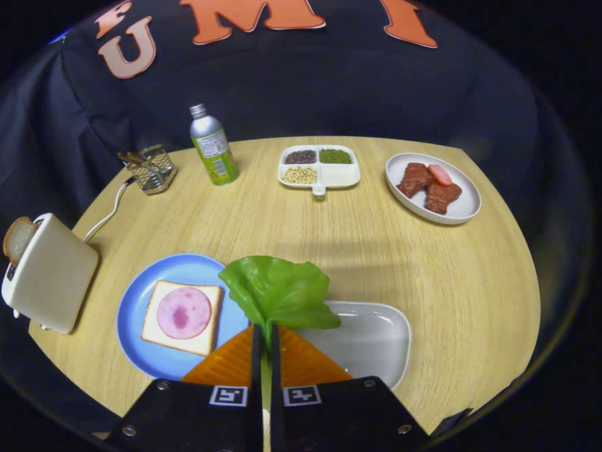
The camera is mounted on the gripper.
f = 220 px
How far into the scene is the table located at [437, 269], counting from the camera?
28.0 cm

How far away from the viewer does the leafy greens located at [278, 291] sit?
15.5 cm

how far away is the surface at [166, 312] from the camera in this shot
22.8 cm

How much distance separates the camera from the surface at [106, 263]?
32.0 cm

Depth of the surface at [274, 324] from the viewer?
13.3 cm

how far is the surface at [158, 125] from the surface at [150, 148] in real life
36.8 cm

Compute the depth of the surface at [280, 390] in camera coordinates.
6.5 cm

Along the viewing direction, how far away is the surface at [402, 229]?
33.7 cm

